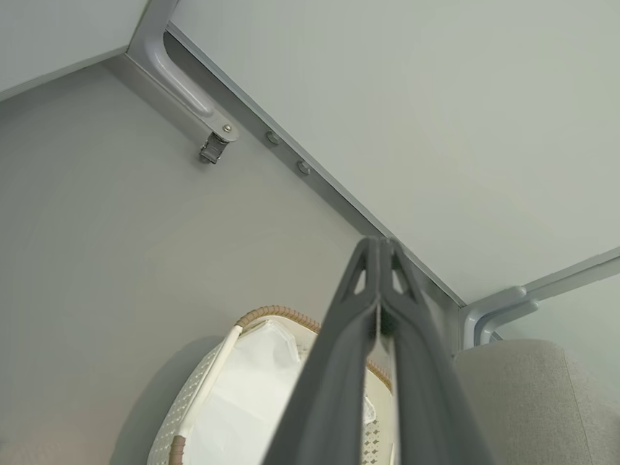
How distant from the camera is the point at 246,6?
60.7 cm

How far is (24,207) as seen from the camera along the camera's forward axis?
1.562 ft

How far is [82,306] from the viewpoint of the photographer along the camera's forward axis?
1.522 ft

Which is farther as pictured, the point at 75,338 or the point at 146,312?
the point at 146,312

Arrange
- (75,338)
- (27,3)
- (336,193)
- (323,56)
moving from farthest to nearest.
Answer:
(336,193)
(323,56)
(75,338)
(27,3)

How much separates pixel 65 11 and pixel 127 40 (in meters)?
0.158

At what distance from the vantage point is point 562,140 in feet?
1.870

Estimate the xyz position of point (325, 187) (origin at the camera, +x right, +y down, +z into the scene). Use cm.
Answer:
(3.9, -11.0, 86.8)

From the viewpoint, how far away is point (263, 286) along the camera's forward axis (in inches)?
24.92

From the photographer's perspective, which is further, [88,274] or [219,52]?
[219,52]

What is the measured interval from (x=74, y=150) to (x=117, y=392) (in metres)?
0.337

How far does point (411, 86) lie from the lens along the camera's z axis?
1.971 ft

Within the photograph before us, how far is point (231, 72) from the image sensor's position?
2.279 feet

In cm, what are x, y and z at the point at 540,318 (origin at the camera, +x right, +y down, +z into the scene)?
(61.4, 23.2, 85.8)

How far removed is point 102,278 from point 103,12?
13.10 inches

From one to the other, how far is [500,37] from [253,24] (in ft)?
1.356

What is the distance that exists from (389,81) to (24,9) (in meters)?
0.482

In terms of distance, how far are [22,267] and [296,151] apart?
486 mm

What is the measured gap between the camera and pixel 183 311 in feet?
1.746

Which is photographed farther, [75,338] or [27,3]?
[75,338]

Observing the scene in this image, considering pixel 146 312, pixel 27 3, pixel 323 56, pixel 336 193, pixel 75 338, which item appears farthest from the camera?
pixel 336 193

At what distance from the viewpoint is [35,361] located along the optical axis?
1.357 ft

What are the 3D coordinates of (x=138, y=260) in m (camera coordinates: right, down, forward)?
(-0.235, 0.039, 0.530)
